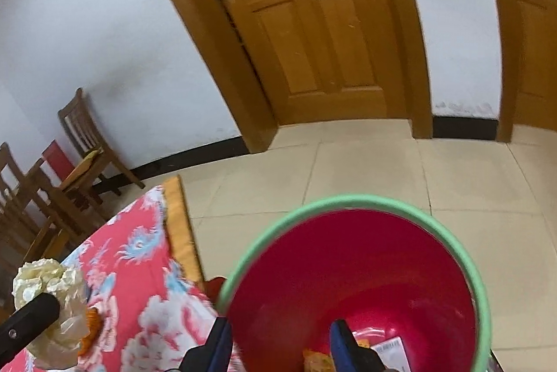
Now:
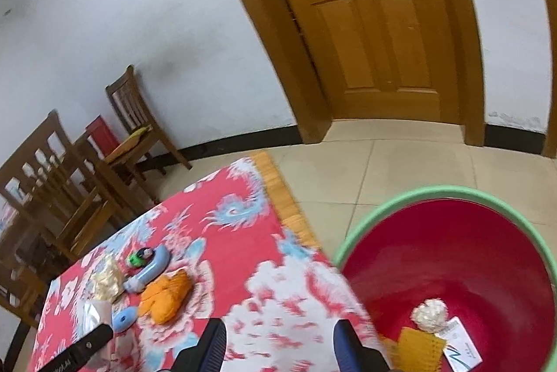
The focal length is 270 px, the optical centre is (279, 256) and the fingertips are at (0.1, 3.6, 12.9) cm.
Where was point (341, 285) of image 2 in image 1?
[210, 318]
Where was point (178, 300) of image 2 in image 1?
[91, 334]
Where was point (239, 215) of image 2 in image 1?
[142, 249]
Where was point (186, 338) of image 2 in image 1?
[97, 370]
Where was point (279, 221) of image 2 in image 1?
[170, 254]
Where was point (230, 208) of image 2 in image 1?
[137, 241]
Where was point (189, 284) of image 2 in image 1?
[99, 319]
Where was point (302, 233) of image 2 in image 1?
[186, 265]
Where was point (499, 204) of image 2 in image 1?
[404, 209]
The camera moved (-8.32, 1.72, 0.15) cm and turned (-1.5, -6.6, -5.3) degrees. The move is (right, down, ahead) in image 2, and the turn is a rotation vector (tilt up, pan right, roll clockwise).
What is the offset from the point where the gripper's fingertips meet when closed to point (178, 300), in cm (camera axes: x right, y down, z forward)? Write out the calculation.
Same point in image 1: (91, 334)
Lens distortion: too large to triangulate
Estimated depth ≈ 25.1 cm
Right of the camera ≈ -10.0 cm
Down from the camera ≈ 4.3 cm
From the fingertips = (right, down, depth) - fingertips = (-10.0, 4.3, 25.1) - (0.1, 3.6, 12.9) = (-10.1, 0.7, 12.2) cm
Between the fingers? no
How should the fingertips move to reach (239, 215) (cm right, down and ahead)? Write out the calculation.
Same point in image 1: (142, 249)
Lens distortion: too large to triangulate
Estimated depth ≈ 31.6 cm
Right of the camera = (x - centre x) · depth / focal length = (239 - 279) · 31.6 / 270 = -4.7 cm
Down from the camera = (y - centre y) · depth / focal length = (215 - 256) · 31.6 / 270 = -4.8 cm
From the fingertips = (right, down, depth) - fingertips = (-4.7, -4.8, 31.6) - (0.1, 3.6, 12.9) = (-4.8, -8.4, 18.7) cm
Between the fingers? no
